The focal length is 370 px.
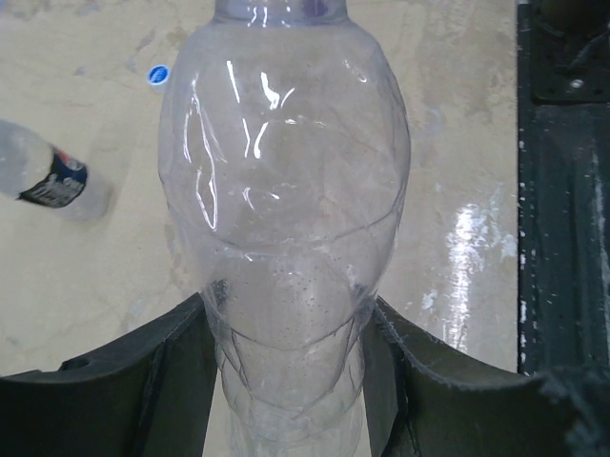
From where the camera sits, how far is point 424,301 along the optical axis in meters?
0.320

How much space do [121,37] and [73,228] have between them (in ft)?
0.870

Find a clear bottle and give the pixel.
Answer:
[286,190]

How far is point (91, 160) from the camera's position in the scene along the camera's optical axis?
424 millimetres

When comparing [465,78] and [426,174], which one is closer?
[426,174]

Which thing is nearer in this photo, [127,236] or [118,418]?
[118,418]

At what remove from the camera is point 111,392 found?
0.198 feet

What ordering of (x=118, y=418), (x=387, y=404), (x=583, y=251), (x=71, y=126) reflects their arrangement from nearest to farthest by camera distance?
(x=118, y=418) → (x=387, y=404) → (x=583, y=251) → (x=71, y=126)

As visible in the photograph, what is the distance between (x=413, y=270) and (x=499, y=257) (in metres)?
0.075

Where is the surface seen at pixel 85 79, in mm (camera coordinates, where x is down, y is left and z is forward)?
(-194, 288, 468)

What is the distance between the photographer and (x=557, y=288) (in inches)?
11.93

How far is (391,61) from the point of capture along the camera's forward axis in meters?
0.404

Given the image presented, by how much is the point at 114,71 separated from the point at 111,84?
1.9cm

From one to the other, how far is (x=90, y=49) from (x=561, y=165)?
0.570 metres

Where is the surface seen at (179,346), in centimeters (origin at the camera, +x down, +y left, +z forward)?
(2.9, 3.3, 9.3)

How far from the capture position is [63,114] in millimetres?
455

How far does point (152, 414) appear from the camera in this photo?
3.03 inches

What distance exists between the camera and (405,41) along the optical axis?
411mm
